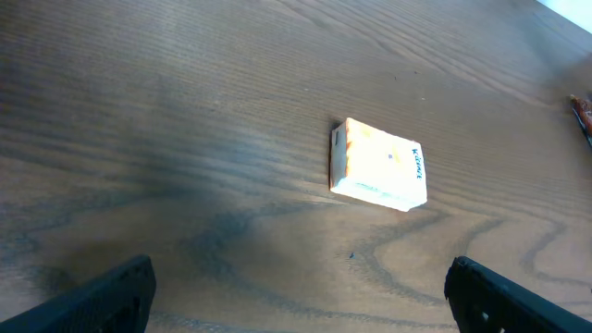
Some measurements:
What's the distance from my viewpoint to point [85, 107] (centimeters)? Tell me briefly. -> 16.7 cm.
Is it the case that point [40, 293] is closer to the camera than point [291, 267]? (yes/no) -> Yes.
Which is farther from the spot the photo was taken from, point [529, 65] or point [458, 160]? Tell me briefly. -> Point [529, 65], by depth.
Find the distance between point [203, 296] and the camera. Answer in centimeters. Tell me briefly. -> About 15.7 cm from the camera.
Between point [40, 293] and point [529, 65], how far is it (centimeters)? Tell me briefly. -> roughly 65.9 cm
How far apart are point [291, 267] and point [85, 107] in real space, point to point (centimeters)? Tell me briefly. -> approx 15.1 cm
